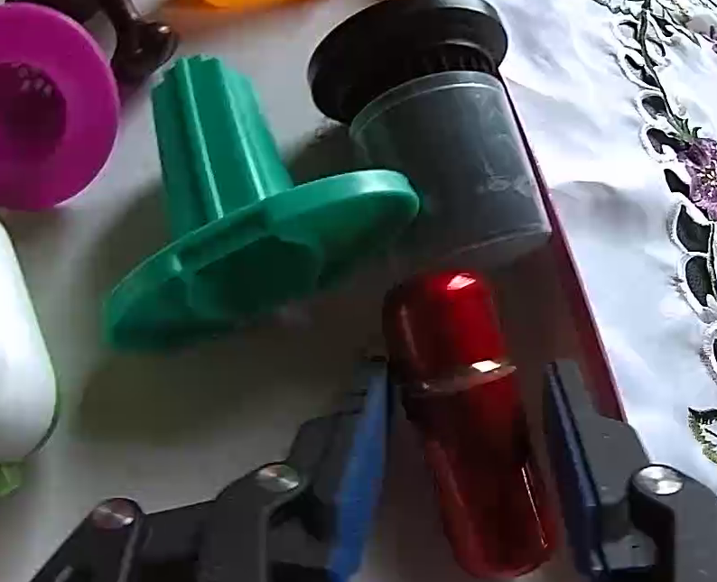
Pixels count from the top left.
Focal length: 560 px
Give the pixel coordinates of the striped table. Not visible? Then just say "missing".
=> missing
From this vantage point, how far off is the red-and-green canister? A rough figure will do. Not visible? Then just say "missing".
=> missing
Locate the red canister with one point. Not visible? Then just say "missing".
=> (469, 409)
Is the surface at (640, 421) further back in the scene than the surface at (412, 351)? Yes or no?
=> yes
